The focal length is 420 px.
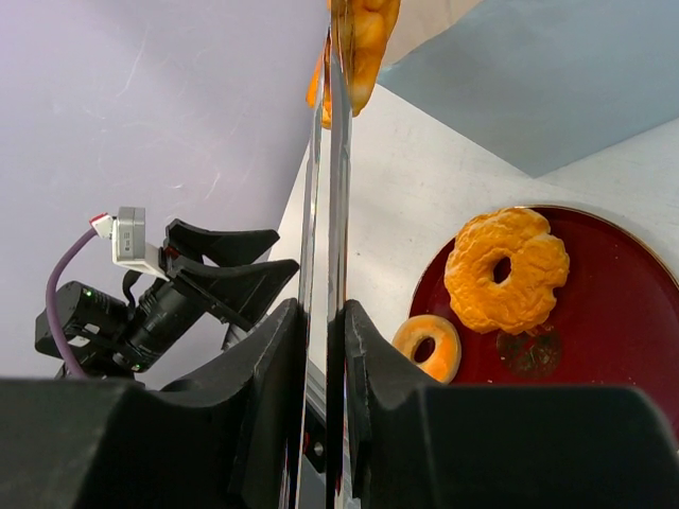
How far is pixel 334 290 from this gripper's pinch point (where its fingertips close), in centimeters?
1.3

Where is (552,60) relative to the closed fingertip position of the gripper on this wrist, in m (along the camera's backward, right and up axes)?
(-0.141, 0.156, 0.158)

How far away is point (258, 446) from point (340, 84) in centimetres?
11.5

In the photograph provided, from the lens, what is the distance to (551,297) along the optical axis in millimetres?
408

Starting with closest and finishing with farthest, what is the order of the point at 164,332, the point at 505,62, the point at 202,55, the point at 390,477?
the point at 390,477
the point at 505,62
the point at 164,332
the point at 202,55

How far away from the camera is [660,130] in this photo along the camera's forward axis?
1.276ft

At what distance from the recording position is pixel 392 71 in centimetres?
29.1

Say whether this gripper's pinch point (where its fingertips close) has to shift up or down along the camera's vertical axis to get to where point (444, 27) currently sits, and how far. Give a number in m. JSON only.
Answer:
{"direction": "up", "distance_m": 0.162}

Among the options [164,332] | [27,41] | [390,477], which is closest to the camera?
[390,477]

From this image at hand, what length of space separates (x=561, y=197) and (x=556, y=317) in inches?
5.11

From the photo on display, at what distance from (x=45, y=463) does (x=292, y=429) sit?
0.313 feet

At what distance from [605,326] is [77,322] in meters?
0.495

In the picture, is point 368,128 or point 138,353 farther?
point 368,128

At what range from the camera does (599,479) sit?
0.029 meters

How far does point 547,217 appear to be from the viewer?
44.7 centimetres

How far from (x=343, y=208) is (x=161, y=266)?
0.312 meters

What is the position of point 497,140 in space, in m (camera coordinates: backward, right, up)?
(-0.392, 0.149, 0.114)

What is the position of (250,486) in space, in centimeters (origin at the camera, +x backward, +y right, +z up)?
(-7.2, -1.6, -4.0)

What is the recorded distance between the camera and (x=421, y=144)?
24.00 inches

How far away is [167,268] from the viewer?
1.315 ft

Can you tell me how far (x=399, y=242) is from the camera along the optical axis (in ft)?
2.010

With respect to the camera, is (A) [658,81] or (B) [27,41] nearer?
(A) [658,81]

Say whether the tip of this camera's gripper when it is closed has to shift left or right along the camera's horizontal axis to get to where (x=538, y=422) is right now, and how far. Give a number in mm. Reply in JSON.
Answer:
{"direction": "right", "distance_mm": 22}

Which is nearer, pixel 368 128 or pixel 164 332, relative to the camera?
pixel 164 332

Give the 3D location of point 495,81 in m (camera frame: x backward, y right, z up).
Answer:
(-0.306, 0.116, 0.133)

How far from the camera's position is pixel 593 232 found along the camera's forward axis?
41.6 centimetres
